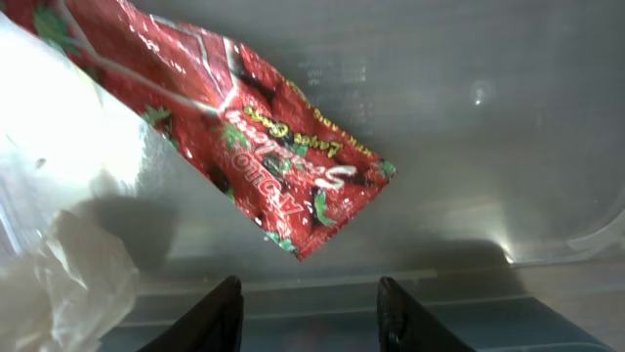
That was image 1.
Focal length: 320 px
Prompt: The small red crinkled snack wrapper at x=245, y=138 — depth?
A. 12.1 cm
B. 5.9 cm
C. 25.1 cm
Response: A

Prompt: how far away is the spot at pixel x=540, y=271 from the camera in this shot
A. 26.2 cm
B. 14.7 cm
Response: B

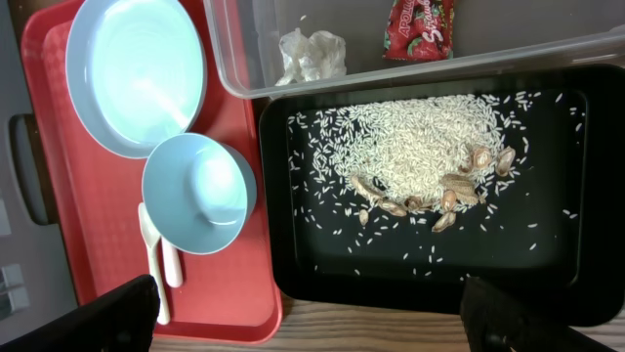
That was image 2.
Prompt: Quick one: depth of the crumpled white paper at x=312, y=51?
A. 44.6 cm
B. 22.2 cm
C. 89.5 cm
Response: B

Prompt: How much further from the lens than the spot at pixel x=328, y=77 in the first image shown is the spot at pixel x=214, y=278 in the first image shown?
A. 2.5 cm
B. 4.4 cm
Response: A

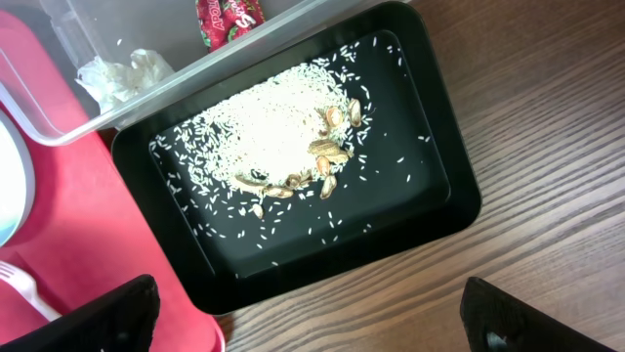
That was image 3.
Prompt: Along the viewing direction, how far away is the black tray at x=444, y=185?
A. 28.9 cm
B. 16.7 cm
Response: A

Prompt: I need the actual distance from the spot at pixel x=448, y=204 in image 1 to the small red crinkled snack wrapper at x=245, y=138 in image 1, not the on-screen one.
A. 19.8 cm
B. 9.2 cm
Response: B

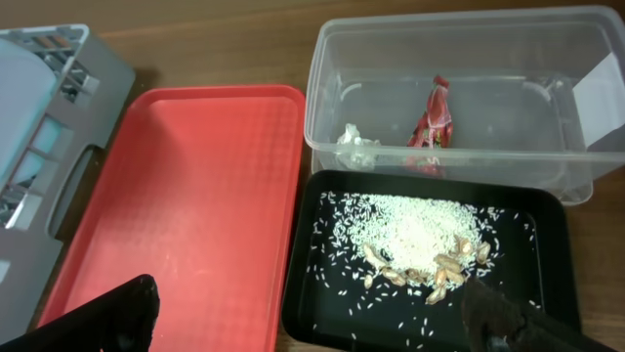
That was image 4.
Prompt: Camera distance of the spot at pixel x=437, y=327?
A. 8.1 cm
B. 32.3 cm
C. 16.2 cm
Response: B

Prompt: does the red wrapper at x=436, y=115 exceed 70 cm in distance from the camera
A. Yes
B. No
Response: B

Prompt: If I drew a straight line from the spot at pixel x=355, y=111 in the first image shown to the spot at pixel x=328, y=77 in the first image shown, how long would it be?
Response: 1.7 cm

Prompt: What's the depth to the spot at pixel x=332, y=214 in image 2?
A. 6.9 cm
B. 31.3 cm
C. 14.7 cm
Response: B

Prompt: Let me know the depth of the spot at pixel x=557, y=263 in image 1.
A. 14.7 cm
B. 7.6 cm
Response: A

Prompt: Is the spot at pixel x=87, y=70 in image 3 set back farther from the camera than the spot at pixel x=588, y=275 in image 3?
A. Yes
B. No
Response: B

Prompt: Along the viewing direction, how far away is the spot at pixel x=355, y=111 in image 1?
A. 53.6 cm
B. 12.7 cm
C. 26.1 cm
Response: B

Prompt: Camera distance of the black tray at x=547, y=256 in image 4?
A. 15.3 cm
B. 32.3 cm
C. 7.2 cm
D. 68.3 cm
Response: B

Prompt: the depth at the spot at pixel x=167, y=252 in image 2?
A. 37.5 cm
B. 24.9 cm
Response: A

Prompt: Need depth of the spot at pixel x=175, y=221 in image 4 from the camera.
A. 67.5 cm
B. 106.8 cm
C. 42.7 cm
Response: C

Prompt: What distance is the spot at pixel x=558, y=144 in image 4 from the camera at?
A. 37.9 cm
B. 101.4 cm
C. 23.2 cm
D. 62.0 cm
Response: A

